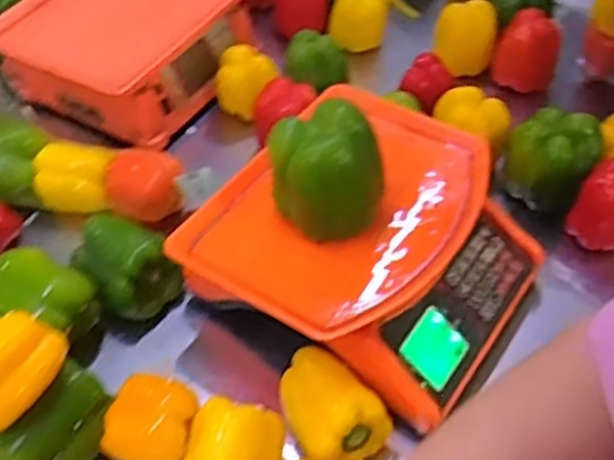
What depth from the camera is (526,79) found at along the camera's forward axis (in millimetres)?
1013

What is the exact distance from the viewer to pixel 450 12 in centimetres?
101.1

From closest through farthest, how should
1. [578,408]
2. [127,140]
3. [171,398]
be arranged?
1. [578,408]
2. [171,398]
3. [127,140]

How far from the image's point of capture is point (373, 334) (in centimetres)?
63.1

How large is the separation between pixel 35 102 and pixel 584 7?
1.129 metres

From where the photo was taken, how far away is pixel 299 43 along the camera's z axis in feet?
3.077

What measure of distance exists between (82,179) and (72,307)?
20.5 cm

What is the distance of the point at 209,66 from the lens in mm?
981

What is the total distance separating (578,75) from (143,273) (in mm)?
648

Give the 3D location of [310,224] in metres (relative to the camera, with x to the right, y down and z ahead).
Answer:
(0.003, -0.005, 0.676)

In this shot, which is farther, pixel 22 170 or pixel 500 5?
pixel 500 5

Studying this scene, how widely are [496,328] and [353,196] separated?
0.667 ft

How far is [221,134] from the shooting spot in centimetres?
100.6

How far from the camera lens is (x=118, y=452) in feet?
2.067

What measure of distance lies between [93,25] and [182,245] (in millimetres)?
430

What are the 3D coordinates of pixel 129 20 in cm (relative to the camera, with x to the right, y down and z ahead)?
(-23.3, -27.4, 97.2)

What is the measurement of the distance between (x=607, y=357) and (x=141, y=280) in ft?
1.569

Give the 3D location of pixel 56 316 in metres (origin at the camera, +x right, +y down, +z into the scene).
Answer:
(-0.227, 0.078, 0.674)

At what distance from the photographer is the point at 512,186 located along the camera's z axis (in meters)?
0.857

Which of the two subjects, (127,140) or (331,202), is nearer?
(331,202)

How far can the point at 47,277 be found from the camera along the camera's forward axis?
70.2 cm

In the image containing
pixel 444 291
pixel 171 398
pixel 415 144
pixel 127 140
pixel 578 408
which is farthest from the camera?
pixel 127 140
